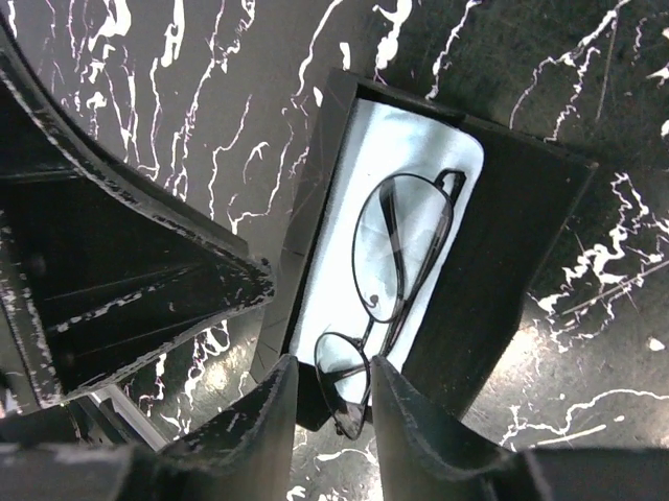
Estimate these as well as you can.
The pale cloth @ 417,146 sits 17.2 centimetres from the camera.
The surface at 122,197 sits 11.0 centimetres from the camera.
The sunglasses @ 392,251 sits 19.4 centimetres from the camera.
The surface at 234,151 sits 22.7 centimetres from the camera.
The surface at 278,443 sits 8.8 centimetres from the camera.
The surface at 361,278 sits 20.7 centimetres from the camera.
